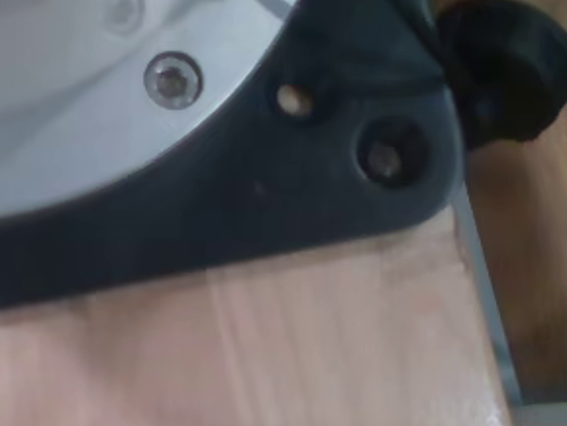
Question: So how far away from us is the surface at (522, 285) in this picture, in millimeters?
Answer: 1073

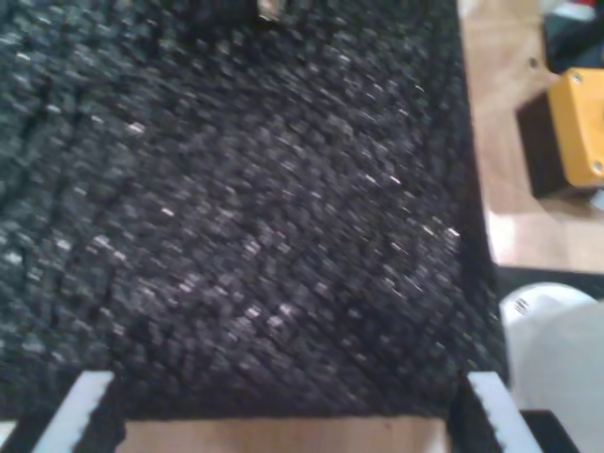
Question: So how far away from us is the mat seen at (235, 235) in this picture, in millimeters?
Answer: 237

